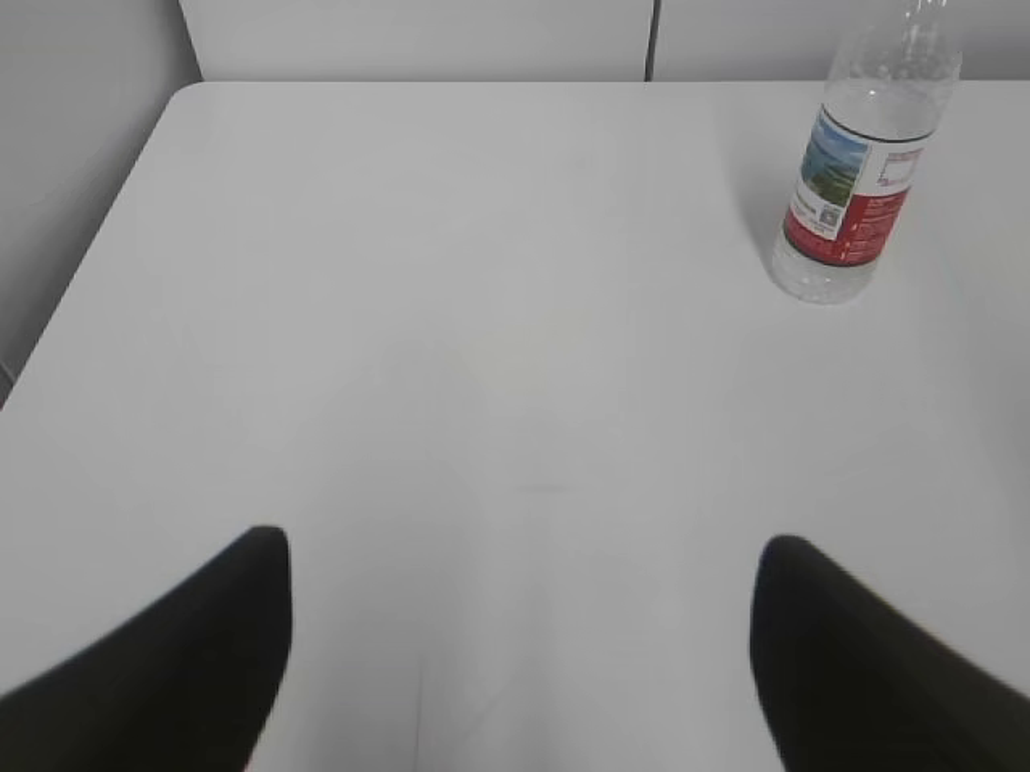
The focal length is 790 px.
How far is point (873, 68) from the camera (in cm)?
38.5
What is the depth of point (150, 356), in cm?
46.0
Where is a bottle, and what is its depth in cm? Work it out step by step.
Pixel: (863, 177)
Edge pixels: (812, 130), (917, 165)
Span in the image = √((917 − 812)² + (165 − 130)²) = 111 px
True span ≈ 5.6 cm
Depth = focal length × true span ÷ span in the image = 790 × 5.6 ÷ 111 = 39.9 cm
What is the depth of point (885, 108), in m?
0.390
